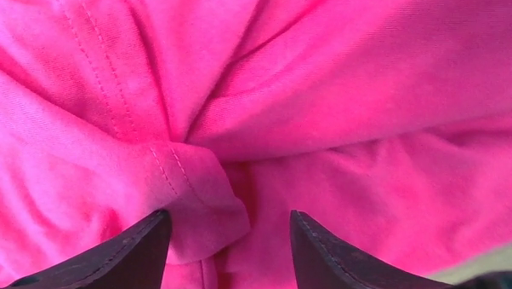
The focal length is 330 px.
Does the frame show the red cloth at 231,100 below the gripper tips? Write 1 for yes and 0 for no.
0.
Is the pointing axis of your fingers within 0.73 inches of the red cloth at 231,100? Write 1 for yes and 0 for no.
0
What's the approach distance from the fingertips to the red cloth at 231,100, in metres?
0.028 metres.
